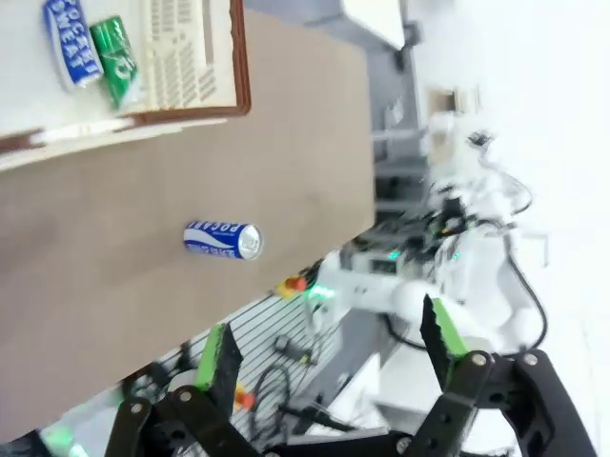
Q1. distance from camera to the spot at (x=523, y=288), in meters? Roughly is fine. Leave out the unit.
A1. 0.81

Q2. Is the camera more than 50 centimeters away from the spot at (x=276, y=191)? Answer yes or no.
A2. yes

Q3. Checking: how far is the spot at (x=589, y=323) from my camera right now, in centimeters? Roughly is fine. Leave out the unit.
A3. 353

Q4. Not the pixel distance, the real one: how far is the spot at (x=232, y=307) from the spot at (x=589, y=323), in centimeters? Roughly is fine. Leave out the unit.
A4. 514

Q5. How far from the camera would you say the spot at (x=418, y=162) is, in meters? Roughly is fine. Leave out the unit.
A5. 2.90

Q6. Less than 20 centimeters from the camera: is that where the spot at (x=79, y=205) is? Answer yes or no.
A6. no

